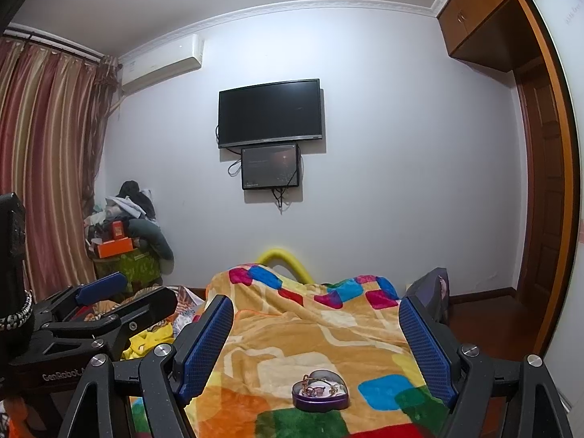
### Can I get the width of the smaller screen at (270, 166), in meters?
0.405

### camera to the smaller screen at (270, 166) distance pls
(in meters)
1.586

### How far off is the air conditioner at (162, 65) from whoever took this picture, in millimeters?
1409

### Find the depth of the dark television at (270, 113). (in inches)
59.9

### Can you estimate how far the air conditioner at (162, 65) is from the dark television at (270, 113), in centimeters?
112.0

